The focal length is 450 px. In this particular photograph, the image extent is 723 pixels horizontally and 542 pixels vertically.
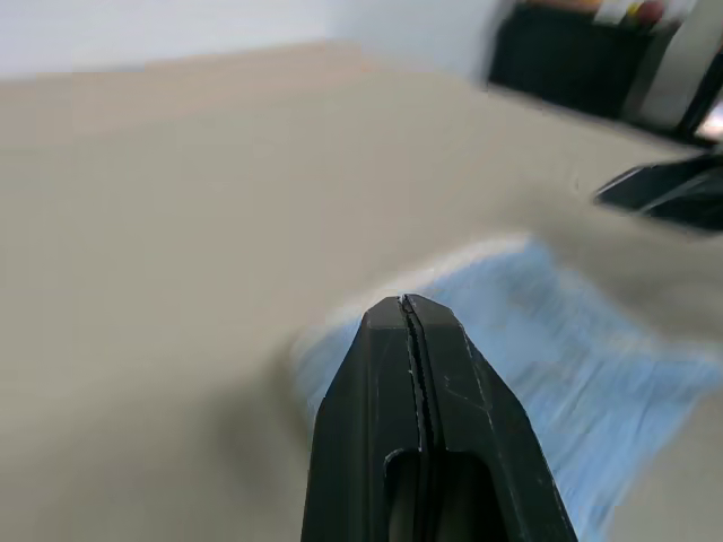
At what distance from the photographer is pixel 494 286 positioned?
0.775 ft

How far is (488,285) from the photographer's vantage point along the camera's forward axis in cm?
23.6

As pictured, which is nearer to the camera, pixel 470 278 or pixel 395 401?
pixel 395 401

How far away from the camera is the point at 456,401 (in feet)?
0.21

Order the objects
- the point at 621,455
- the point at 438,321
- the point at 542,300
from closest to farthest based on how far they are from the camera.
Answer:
the point at 438,321 → the point at 621,455 → the point at 542,300

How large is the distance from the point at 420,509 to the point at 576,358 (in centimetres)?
16.9

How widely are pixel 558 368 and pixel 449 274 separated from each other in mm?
72

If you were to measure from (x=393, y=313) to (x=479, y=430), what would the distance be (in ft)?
0.10

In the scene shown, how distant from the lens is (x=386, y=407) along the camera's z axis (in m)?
0.06

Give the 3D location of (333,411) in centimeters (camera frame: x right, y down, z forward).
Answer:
(-0.4, 2.0, 6.3)

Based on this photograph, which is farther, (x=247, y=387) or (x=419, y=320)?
(x=247, y=387)

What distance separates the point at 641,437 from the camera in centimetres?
17.3

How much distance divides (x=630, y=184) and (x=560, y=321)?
3.26 inches

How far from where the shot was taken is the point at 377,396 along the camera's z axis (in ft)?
0.21

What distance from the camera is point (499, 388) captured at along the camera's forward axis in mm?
68

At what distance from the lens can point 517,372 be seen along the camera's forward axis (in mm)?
193

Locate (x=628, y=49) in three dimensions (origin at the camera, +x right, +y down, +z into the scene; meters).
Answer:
(0.503, -0.425, 0.830)

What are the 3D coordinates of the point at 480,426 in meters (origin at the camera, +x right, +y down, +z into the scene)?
(0.016, 0.021, 0.061)

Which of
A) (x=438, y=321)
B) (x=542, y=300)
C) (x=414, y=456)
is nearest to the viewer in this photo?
(x=414, y=456)

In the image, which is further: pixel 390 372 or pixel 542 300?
pixel 542 300

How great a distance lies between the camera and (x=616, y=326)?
222 millimetres
